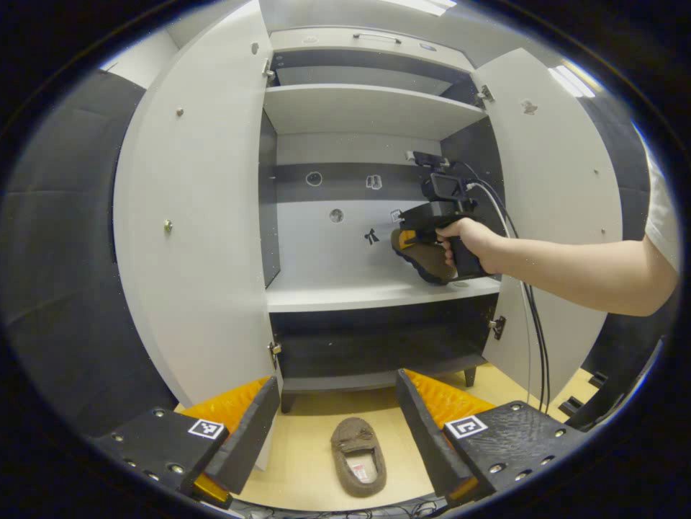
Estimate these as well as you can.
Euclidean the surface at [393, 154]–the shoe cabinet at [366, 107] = 17.8 cm
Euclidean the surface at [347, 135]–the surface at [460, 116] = 29.7 cm
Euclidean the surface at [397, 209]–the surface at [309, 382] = 50.0 cm
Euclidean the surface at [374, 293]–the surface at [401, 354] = 19.7 cm
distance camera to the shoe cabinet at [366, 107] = 39.7 cm
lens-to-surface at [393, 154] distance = 54.7 cm
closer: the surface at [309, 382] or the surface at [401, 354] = the surface at [309, 382]
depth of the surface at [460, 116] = 38.4 cm
